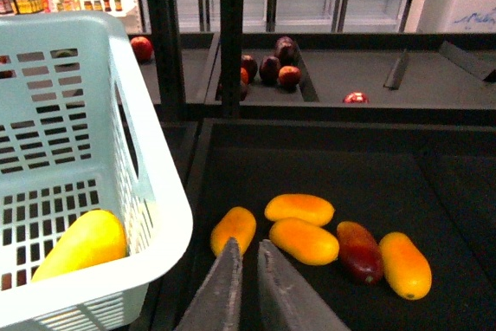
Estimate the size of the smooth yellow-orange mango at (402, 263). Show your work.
Physical size ≈ 11.2 cm
Endpoints: (388, 233), (420, 298)
Apparent size = √((420 - 388)² + (298 - 233)²) = 72 px
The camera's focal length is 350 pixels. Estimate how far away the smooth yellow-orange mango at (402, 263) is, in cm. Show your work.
Distance from the camera = focal length · physical size / apparent size = 350 · 11.2 / 72 = 54.4 cm
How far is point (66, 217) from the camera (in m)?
0.391
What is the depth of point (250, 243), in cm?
61.6
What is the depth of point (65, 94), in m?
0.375
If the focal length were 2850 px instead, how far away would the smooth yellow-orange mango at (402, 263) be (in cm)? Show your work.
Distance from the camera = focal length · physical size / apparent size = 2850 · 11.2 / 72 = 443.3 cm
